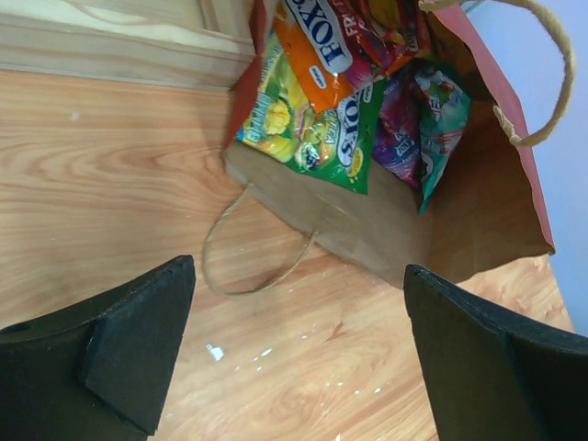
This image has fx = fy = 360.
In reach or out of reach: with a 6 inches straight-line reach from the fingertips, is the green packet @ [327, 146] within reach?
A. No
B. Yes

A.

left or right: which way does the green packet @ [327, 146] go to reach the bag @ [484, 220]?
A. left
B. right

B.

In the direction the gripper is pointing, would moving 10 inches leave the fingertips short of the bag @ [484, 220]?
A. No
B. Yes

A.

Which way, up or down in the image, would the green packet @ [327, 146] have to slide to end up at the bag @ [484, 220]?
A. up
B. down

B.

